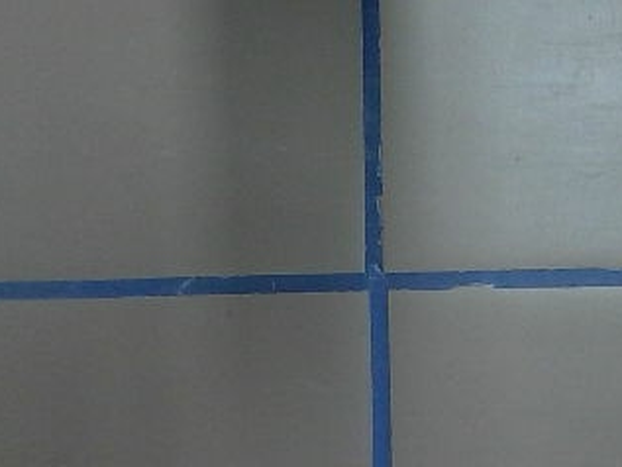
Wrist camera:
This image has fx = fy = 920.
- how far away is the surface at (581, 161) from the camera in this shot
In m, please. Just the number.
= 0.478
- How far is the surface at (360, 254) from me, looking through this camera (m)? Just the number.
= 0.490
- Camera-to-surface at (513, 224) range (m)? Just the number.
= 0.480
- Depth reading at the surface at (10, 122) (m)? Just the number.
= 0.524
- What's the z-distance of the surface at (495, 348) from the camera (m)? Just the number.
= 0.475
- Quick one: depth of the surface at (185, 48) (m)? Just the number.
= 0.515
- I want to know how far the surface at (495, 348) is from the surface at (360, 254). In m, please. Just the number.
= 0.087
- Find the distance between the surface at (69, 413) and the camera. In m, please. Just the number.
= 0.503
